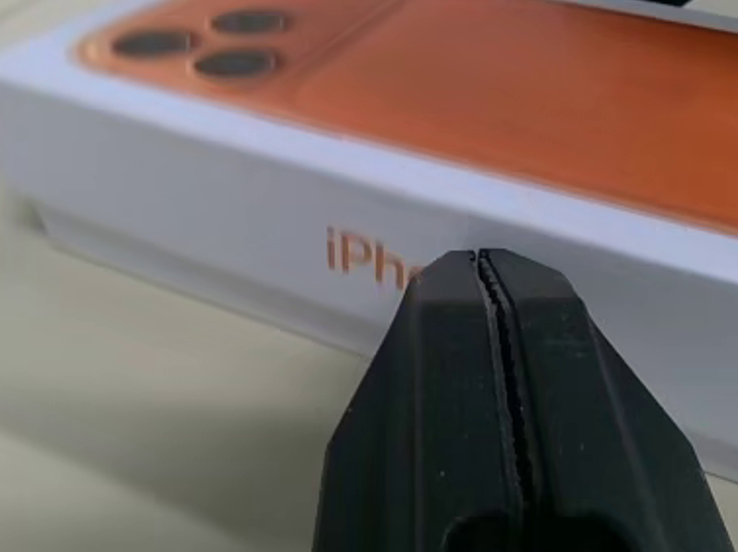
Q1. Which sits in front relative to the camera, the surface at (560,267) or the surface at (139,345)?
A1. The surface at (560,267)

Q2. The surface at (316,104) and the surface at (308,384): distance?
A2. Around 4.5 centimeters

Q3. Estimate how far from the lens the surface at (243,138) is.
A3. Around 11.6 centimeters

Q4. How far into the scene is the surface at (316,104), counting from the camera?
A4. Around 12.3 centimeters

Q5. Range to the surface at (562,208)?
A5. Around 9.9 centimeters

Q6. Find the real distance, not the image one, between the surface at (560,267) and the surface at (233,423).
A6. Around 5.7 centimeters

